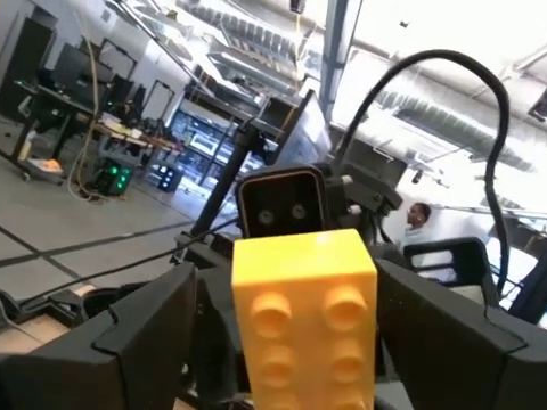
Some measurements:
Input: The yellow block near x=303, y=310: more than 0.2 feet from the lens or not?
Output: Yes
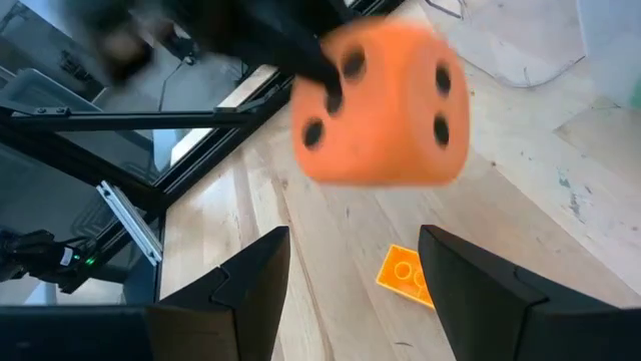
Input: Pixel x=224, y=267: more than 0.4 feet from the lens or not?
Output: No
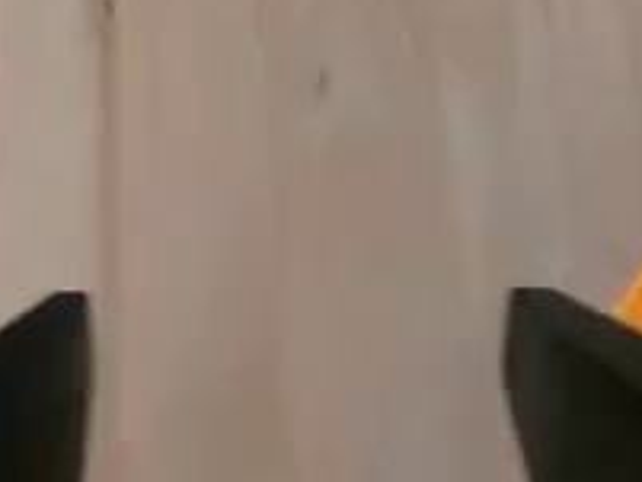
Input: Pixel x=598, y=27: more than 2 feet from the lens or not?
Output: No
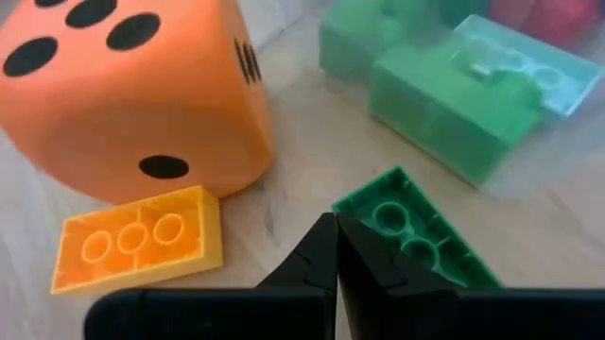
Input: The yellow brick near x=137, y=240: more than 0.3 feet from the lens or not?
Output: Yes
